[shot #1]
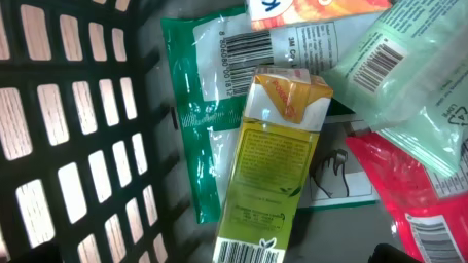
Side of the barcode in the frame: right.
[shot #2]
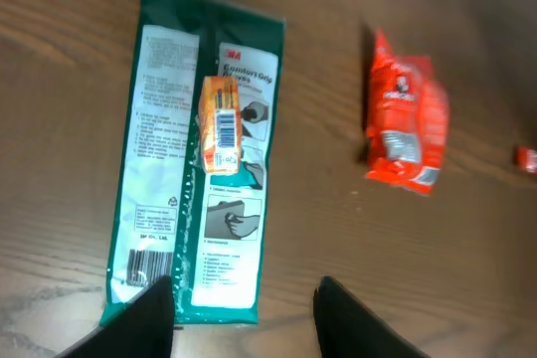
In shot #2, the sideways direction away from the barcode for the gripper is right.
